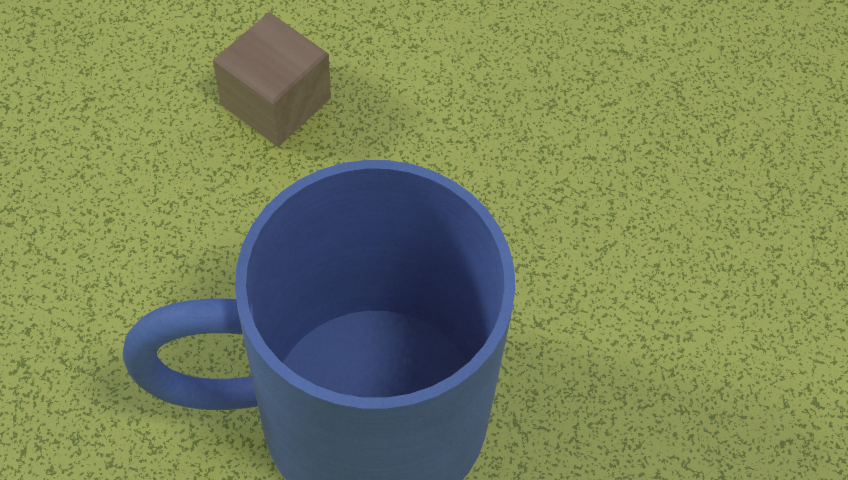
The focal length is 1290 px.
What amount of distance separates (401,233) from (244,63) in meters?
0.108

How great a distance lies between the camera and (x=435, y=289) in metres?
0.423

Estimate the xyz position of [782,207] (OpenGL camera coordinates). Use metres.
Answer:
(0.133, 0.012, -0.480)

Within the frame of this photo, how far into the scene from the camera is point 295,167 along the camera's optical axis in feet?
1.580

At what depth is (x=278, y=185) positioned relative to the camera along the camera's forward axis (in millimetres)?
478

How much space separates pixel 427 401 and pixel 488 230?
54 millimetres

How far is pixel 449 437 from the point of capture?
371mm

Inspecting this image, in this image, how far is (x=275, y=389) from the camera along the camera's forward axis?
0.350m

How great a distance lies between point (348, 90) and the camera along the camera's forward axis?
499 millimetres

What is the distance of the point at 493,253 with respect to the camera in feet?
1.195

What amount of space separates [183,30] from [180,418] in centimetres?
16.4

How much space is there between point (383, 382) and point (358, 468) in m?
0.065

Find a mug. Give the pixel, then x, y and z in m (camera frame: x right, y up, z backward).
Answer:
(356, 324), at (-0.023, -0.029, -0.446)

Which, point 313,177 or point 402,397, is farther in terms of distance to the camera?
point 313,177

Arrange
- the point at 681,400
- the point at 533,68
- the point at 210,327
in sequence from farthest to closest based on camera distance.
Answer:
the point at 533,68
the point at 681,400
the point at 210,327

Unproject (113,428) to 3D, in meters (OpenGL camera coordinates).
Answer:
(-0.103, -0.063, -0.429)

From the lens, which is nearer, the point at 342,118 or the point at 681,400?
the point at 681,400

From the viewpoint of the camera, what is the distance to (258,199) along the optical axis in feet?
1.556
